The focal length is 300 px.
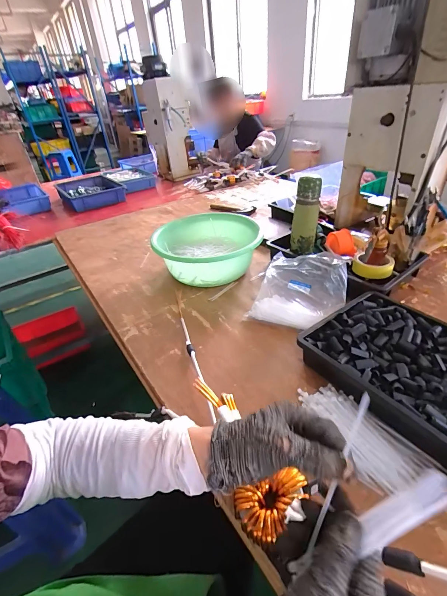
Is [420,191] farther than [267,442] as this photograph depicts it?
Yes

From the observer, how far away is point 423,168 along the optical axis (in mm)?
741

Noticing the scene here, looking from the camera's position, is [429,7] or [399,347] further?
[429,7]

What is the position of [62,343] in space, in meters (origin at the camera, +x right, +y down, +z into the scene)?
(-0.884, 0.249, 1.624)

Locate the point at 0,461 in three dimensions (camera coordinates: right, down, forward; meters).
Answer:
(-0.200, 0.147, 0.265)

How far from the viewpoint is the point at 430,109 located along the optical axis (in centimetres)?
68.1

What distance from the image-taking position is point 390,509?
23.0cm

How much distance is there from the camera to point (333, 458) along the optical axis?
25.2 cm

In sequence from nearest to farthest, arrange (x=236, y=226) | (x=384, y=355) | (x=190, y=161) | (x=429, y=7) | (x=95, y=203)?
1. (x=384, y=355)
2. (x=429, y=7)
3. (x=236, y=226)
4. (x=95, y=203)
5. (x=190, y=161)

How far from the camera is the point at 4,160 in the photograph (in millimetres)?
1733

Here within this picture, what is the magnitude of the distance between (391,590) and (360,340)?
0.356m

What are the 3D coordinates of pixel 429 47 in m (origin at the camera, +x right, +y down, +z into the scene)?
(0.444, -0.540, 0.637)

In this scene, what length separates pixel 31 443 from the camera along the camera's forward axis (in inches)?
12.27

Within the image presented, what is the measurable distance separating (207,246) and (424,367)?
63.9 centimetres

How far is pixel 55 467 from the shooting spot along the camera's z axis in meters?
0.314

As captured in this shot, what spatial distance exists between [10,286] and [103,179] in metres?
1.148

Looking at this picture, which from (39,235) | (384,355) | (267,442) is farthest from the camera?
(39,235)

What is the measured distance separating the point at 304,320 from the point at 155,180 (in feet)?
4.814

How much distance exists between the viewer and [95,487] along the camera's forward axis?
0.319 metres

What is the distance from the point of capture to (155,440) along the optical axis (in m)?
0.300

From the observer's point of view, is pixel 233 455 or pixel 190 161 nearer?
pixel 233 455

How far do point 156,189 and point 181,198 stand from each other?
11.71 inches

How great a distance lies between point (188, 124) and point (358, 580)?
81.75 inches
